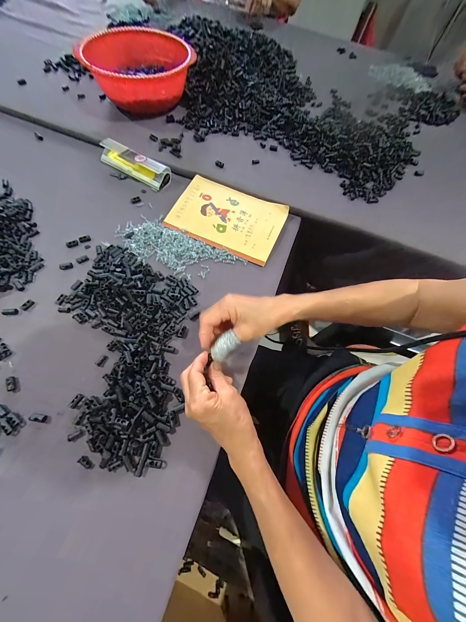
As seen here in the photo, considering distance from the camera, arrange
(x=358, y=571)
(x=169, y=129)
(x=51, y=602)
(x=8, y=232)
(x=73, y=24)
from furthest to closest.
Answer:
1. (x=73, y=24)
2. (x=169, y=129)
3. (x=8, y=232)
4. (x=51, y=602)
5. (x=358, y=571)

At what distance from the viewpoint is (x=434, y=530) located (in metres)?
0.14

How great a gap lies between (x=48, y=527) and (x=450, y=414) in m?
0.46

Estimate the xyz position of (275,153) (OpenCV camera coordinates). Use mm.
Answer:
(97, -363, 530)

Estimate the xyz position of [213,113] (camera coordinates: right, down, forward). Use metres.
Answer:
(-0.048, -0.478, 0.557)

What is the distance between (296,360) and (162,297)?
11.58 inches

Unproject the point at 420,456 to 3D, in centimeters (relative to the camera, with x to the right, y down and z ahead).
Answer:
(14.9, 11.5, 18.2)

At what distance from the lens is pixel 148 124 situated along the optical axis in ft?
1.73

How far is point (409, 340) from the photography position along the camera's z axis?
0.40 m

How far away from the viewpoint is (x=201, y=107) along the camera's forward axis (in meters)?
0.56

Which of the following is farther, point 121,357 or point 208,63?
point 208,63

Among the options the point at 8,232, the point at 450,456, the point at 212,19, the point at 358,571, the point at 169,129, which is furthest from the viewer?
the point at 212,19

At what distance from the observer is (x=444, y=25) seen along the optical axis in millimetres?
1612

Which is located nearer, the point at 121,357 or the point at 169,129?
the point at 121,357

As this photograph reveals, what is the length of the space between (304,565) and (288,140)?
72.3 centimetres

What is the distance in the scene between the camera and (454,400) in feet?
0.62

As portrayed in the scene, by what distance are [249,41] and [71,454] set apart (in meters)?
1.01

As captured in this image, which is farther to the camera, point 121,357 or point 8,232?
point 8,232

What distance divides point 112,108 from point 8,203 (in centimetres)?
34.6

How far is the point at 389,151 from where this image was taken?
1.719 ft

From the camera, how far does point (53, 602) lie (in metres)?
0.26

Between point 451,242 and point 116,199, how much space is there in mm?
867

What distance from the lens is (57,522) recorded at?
29.6cm
